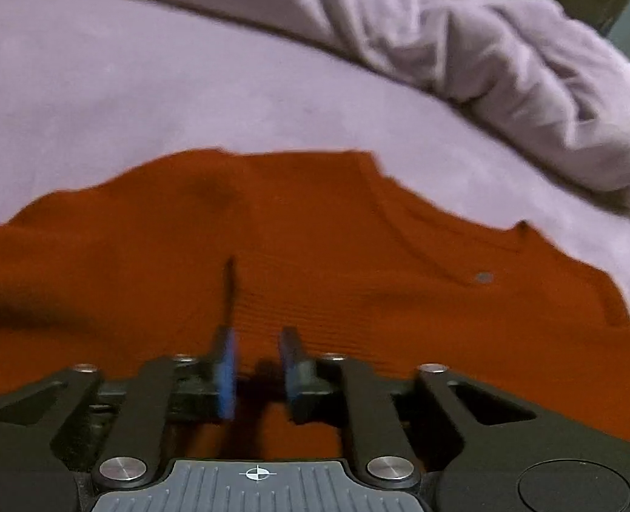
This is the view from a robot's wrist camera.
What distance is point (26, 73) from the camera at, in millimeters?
about 252 millimeters
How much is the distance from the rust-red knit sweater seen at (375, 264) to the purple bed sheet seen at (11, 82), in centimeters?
about 26.7 centimeters
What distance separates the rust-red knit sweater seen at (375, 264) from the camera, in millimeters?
about 259 millimeters
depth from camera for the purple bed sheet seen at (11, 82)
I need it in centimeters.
about 23.9 centimeters
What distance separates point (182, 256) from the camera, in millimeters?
about 198 millimeters
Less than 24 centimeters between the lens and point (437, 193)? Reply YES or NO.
NO
